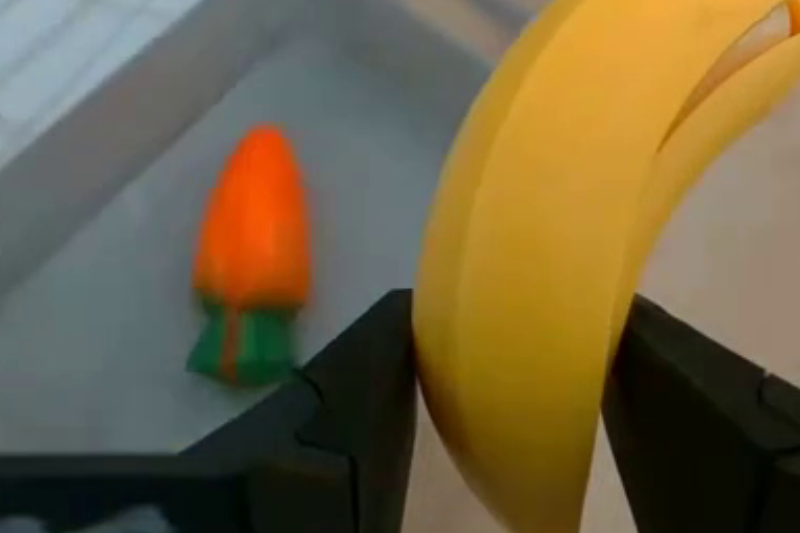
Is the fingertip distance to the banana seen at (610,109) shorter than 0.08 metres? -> yes
